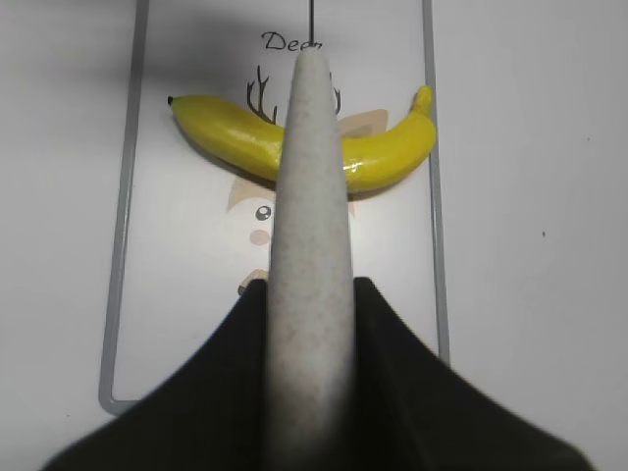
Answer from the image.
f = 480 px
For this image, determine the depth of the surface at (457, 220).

0.360 metres

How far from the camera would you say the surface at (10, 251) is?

0.311 metres

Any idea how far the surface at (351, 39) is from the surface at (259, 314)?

0.327 metres

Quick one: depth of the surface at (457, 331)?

0.341 metres

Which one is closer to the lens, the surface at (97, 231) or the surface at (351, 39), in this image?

The surface at (97, 231)

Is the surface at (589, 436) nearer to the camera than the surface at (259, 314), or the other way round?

The surface at (259, 314)

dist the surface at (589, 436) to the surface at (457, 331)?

0.116 metres

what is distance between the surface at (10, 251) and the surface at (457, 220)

0.306 metres

